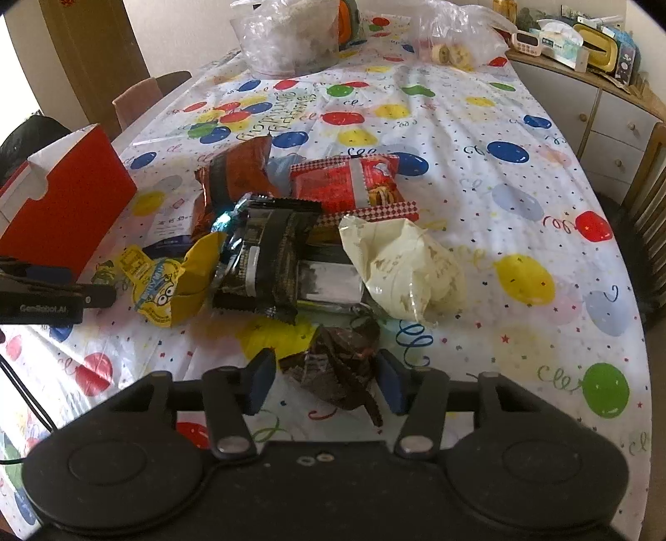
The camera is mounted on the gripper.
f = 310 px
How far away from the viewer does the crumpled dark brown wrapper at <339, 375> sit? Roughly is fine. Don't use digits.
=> thirteen centimetres
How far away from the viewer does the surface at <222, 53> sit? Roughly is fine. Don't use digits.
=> eighty centimetres
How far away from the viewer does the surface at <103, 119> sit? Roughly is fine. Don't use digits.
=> one hundred forty-nine centimetres
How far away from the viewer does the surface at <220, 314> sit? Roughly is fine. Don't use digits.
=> nineteen centimetres
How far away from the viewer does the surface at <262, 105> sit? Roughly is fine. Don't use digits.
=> thirty-nine centimetres
